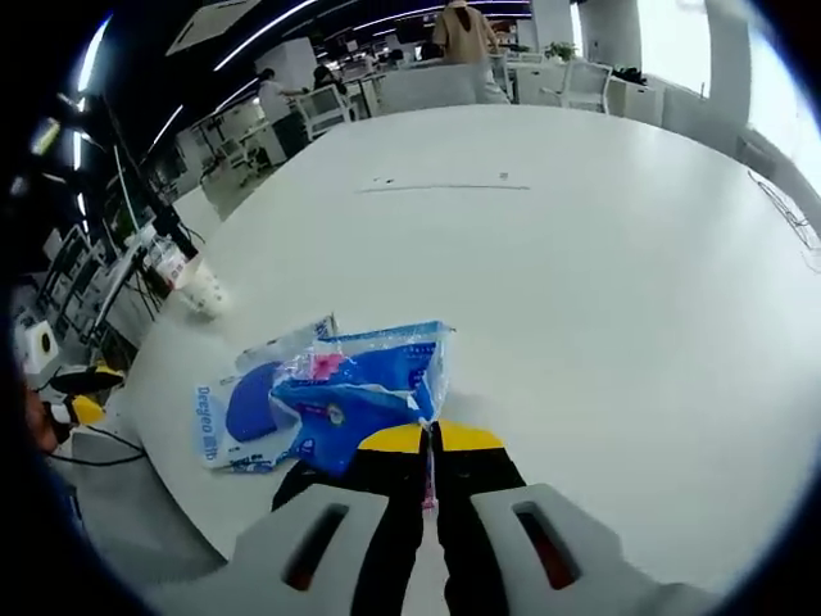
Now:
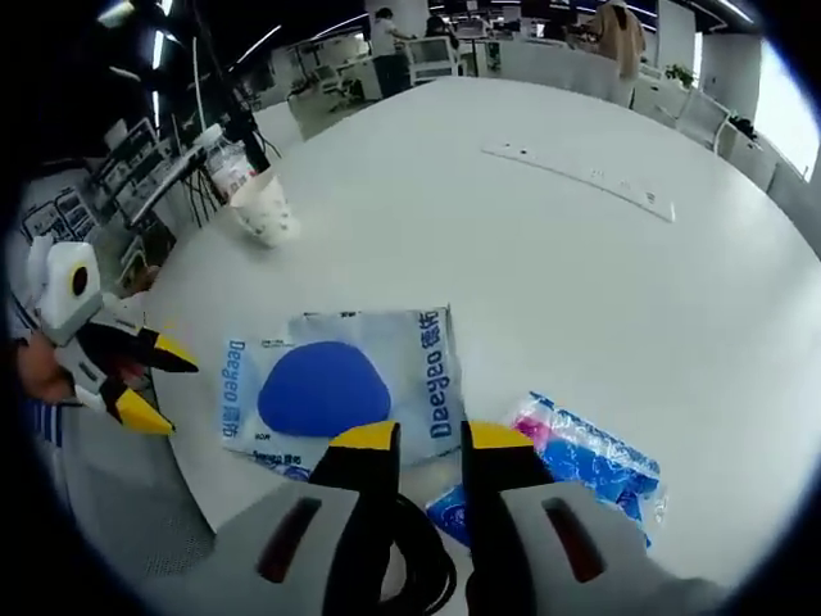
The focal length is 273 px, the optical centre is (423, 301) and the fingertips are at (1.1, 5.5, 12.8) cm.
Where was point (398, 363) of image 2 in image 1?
[308, 363]
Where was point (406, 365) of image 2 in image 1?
[313, 362]
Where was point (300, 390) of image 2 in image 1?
[253, 405]
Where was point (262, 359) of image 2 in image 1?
[222, 394]
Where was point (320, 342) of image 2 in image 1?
[258, 366]
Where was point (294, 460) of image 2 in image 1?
[258, 457]
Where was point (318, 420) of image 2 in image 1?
[270, 421]
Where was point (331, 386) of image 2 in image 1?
[271, 393]
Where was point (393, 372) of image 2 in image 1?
[306, 370]
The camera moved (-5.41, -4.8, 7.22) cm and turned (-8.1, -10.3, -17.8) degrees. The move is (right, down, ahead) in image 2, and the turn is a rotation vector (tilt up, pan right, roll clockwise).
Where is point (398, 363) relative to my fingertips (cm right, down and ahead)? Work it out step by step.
Match in image 1: (308, 363)
Lens distortion: small
With the camera's turn undone = (308, 363) rotated by (8.1, 10.3, 17.8) degrees = (356, 294)
Shift in y = 294 - 363 = -69 px
Pixels from centre = 294 - 301 = -7 px
Depth = (focal length * move down - pixels from centre * move ahead) / shift = (273 * (-4.8) - (-7) * 7.22) / (-69) = (-1310.4 - (-50.54)) / (-69) = -1259.86 / (-69) = 18.3 cm
Right of the camera = (x - centre x) * depth / focal length = (398 - 423) * 18.3 / 273 = -1.7 cm
Down from the camera = (y - centre y) * depth / focal length = (363 - 301) * 18.3 / 273 = 4.2 cm
Offset = (right, down, depth) - fingertips = (-1.7, 4.2, 18.3) - (1.1, 5.5, 12.8) = (-2.8, -1.3, 5.5) cm
Between the fingers? no
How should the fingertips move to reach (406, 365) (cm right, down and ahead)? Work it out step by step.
Match in image 1: (313, 362)
Lens distortion: small
With the camera's turn undone = (313, 362) rotated by (8.1, 10.3, 17.8) degrees = (361, 294)
Shift in y = 294 - 365 = -71 px
Pixels from centre = 294 - 301 = -7 px
Depth = (focal length * move down - pixels from centre * move ahead) / shift = (273 * (-4.8) - (-7) * 7.22) / (-71) = (-1310.4 - (-50.54)) / (-71) = -1259.86 / (-71) = 17.7 cm
Right of the camera = (x - centre x) * depth / focal length = (406 - 423) * 17.7 / 273 = -1.1 cm
Down from the camera = (y - centre y) * depth / focal length = (365 - 301) * 17.7 / 273 = 4.1 cm
Offset = (right, down, depth) - fingertips = (-1.1, 4.1, 17.7) - (1.1, 5.5, 12.8) = (-2.2, -1.4, 4.9) cm
Between the fingers? no
